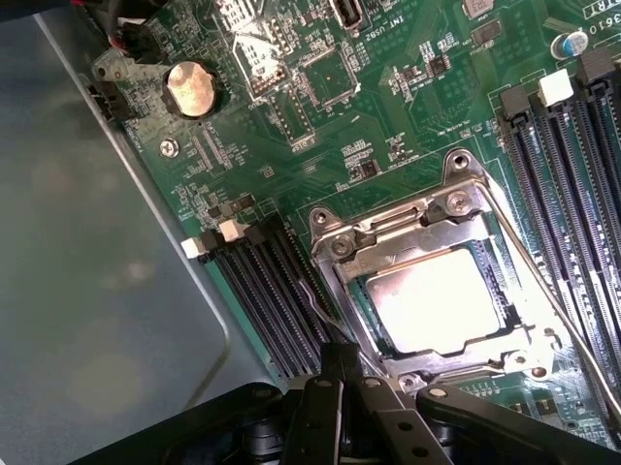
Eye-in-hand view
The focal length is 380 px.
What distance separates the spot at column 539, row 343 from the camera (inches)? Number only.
5.9
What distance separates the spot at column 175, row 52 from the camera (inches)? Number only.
5.7
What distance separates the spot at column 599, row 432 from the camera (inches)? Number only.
6.3
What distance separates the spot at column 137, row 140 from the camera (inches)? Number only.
6.4
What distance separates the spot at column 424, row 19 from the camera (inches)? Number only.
4.7
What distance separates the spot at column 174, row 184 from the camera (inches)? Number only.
6.6
